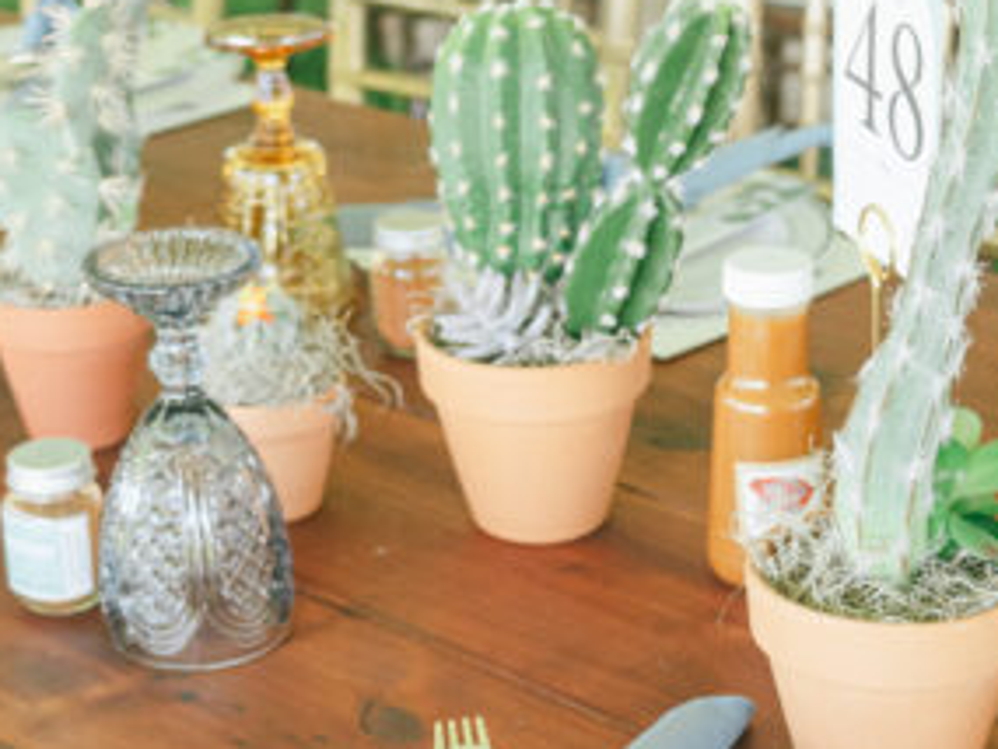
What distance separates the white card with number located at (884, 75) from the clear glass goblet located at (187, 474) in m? about 0.32 m
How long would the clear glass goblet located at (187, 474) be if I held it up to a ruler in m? about 0.17 m
